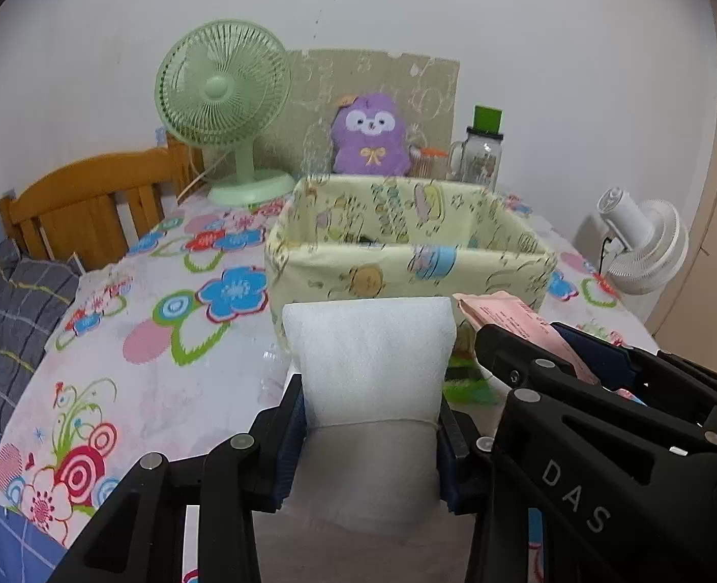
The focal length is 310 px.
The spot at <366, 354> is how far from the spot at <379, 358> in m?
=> 0.005 m
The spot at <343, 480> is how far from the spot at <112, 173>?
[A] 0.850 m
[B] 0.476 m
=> A
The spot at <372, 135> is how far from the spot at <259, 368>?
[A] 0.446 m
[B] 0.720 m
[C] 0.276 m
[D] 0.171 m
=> A
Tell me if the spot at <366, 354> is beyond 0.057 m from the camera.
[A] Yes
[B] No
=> A
